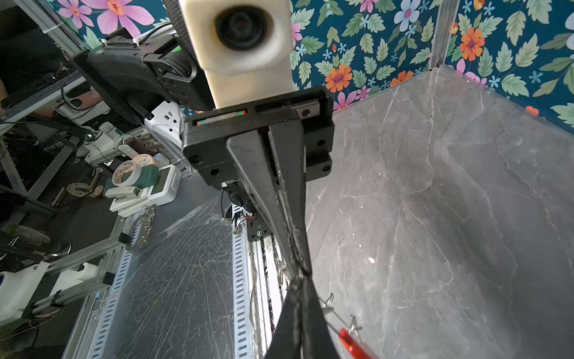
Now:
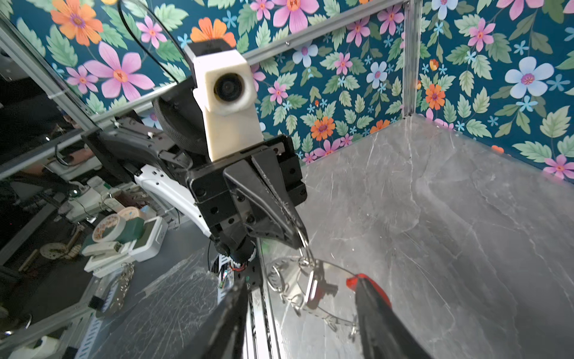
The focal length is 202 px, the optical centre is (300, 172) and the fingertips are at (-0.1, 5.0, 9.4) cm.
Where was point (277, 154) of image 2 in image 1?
[306, 117]
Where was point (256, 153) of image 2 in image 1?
[277, 124]
